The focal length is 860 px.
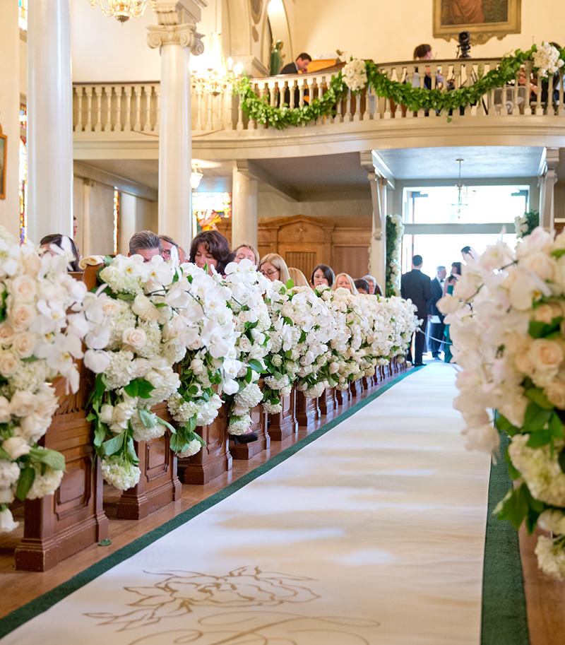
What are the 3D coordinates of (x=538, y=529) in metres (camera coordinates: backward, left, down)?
(-4.05, -1.21, 0.98)

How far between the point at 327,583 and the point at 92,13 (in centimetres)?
1654

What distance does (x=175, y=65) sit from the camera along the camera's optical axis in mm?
10891

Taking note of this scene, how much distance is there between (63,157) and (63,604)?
534cm

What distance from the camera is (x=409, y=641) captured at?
8.35ft

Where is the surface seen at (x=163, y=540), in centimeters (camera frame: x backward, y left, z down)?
(-360, 50, 92)

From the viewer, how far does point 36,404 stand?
2785mm

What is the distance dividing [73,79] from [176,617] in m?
16.4

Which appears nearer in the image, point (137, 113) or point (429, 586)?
point (429, 586)

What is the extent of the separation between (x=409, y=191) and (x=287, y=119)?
16.1 ft

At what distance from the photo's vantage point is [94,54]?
17438 mm

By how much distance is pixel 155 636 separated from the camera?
255cm

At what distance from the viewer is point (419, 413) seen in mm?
7984

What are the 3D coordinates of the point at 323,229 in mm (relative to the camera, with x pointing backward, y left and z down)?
(-18125, -859, -1957)

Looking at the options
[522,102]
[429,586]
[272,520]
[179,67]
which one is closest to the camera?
[429,586]

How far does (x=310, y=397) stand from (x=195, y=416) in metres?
2.76

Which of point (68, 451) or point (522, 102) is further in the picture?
point (522, 102)

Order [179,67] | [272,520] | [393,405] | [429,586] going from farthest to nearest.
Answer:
[179,67] → [393,405] → [272,520] → [429,586]

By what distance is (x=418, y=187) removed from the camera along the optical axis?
18391 mm

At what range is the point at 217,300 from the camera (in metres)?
4.12

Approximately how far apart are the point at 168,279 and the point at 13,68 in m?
6.71

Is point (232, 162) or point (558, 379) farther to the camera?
point (232, 162)

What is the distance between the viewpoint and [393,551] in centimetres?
351
